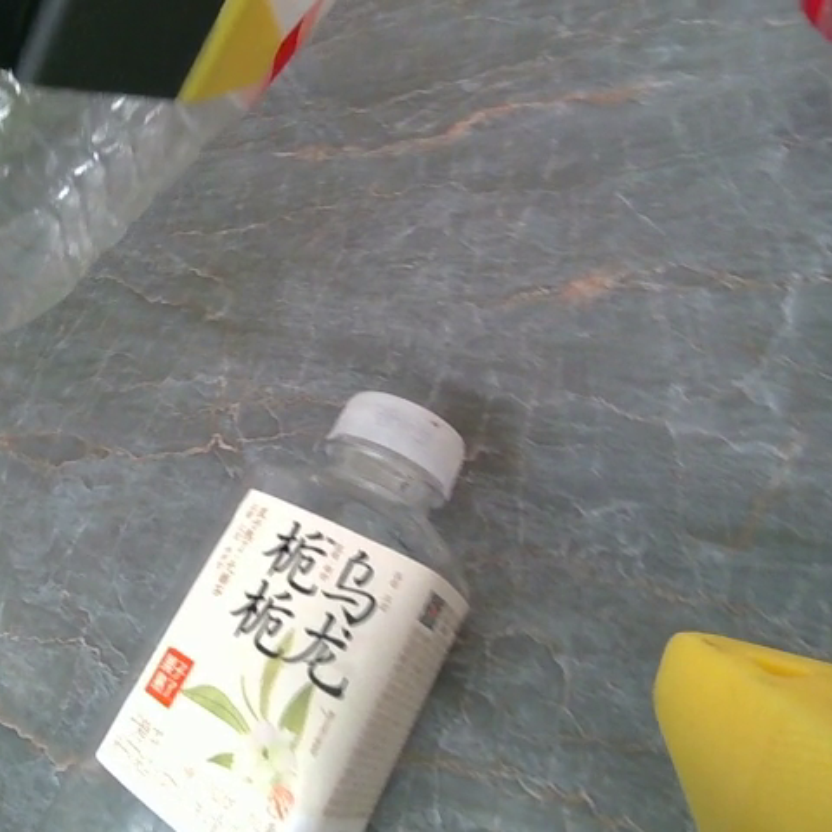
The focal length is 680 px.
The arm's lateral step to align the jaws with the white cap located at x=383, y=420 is 18 millimeters to the right.
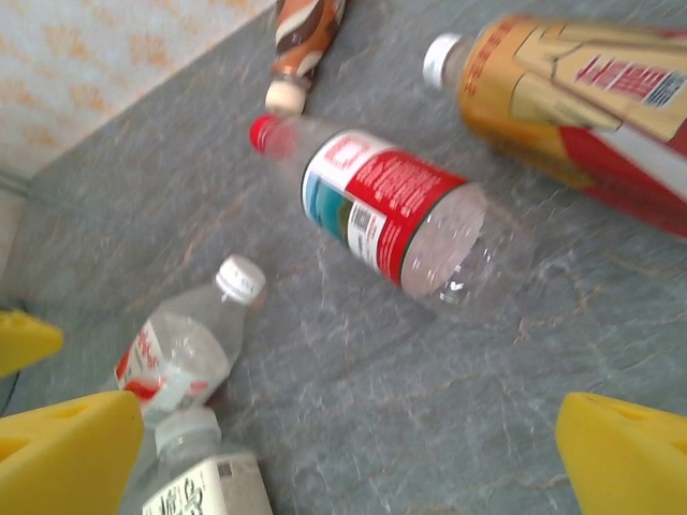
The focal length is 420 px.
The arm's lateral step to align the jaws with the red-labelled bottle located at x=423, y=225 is 35 millimeters to the right.
